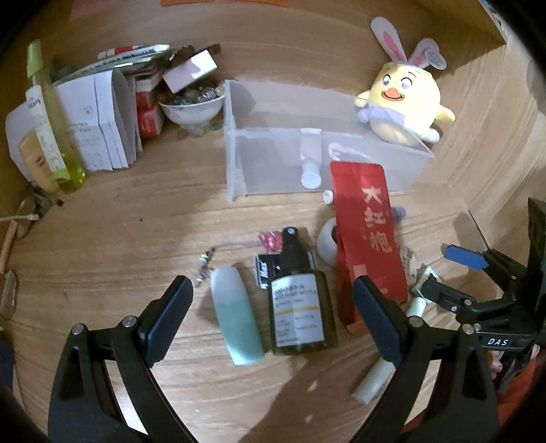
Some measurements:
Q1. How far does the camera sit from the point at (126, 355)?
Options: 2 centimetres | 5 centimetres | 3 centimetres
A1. 5 centimetres

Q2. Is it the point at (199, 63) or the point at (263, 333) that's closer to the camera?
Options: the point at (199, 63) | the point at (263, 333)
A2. the point at (263, 333)

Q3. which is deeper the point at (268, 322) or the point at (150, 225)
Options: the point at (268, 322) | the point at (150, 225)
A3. the point at (150, 225)

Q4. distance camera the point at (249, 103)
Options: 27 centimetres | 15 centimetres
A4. 27 centimetres

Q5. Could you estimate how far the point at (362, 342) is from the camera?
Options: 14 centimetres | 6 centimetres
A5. 14 centimetres

